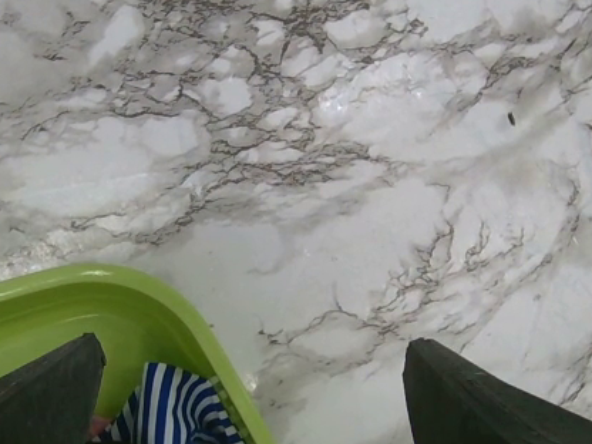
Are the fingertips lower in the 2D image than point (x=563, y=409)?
no
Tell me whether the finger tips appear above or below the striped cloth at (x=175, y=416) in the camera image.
above
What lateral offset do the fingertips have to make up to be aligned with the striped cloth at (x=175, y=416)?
left 0.049 metres
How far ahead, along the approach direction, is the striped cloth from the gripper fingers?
roughly 0.057 metres
